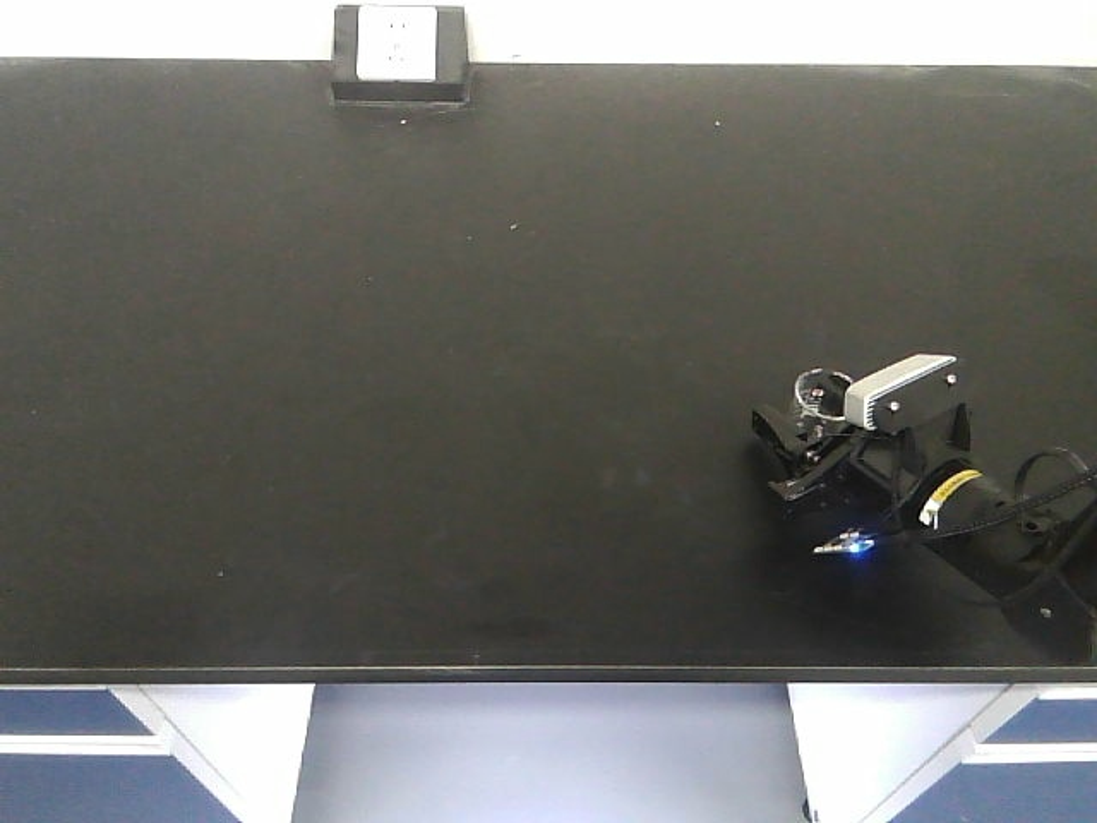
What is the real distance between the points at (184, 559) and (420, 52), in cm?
62.8
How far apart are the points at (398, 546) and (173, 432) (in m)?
0.21
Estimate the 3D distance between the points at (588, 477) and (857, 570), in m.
0.20
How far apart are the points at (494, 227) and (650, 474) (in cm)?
31.7
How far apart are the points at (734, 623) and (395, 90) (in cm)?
69.5
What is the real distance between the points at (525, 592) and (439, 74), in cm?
63.3
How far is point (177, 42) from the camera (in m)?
1.00
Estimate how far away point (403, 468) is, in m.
0.63
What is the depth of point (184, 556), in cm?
58.2
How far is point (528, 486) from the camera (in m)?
0.62
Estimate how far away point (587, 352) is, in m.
0.71
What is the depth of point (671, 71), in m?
1.02
